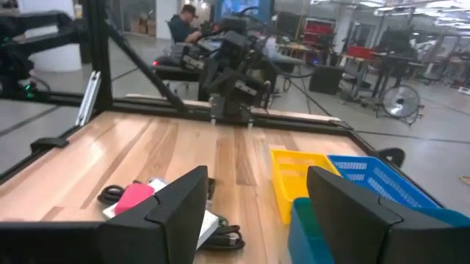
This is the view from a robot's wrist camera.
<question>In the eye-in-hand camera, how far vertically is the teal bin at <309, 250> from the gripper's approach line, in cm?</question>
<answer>14.2 down</answer>
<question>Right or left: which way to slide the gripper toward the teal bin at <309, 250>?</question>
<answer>right</answer>
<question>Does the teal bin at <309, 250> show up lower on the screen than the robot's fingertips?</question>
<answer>yes</answer>
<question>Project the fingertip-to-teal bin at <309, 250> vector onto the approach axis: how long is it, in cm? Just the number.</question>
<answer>9.0</answer>
